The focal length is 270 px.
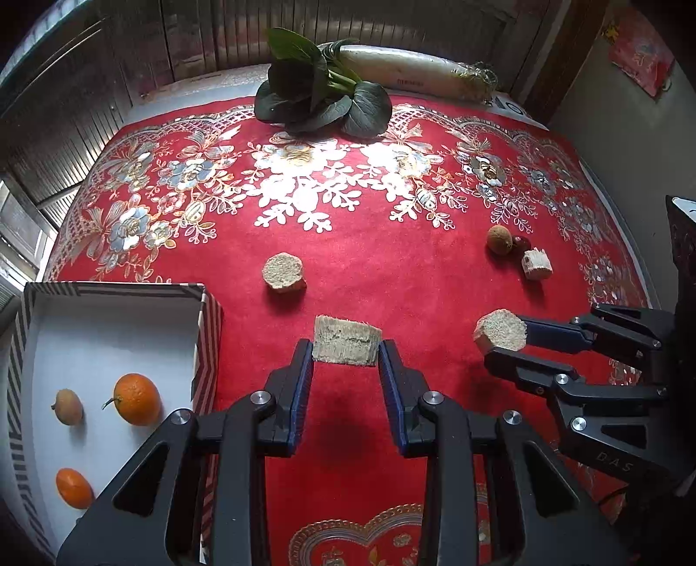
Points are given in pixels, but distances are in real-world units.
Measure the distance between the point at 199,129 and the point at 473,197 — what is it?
0.320 m

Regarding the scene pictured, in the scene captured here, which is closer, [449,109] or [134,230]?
[134,230]

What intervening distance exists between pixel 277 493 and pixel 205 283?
14.7cm

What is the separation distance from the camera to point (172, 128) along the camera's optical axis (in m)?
0.250

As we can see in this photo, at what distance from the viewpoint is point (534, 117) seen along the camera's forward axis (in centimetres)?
47.9

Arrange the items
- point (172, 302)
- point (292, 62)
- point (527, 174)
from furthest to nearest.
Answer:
point (527, 174)
point (292, 62)
point (172, 302)

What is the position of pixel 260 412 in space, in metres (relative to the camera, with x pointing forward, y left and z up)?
(0.072, 0.025, -0.039)

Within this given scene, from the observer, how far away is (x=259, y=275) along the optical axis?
0.179m

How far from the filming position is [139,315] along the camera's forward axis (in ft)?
0.493

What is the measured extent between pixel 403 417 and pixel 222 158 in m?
0.264

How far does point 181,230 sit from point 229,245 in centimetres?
5.1

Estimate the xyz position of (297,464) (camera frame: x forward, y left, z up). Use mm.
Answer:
(130, 27, -105)

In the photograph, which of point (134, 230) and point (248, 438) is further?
point (134, 230)

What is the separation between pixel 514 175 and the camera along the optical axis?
26.9cm

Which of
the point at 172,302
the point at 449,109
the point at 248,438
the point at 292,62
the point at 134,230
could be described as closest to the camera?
the point at 248,438

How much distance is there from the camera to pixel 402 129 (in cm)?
27.4

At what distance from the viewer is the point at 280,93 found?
0.818 ft

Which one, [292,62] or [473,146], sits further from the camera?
[473,146]

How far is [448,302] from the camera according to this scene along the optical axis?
7.31 inches

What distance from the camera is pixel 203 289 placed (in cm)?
13.4

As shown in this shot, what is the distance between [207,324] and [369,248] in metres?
0.125

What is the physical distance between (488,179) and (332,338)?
0.872 ft

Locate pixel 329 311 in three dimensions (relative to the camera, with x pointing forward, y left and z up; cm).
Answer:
(17.4, 1.0, -1.8)
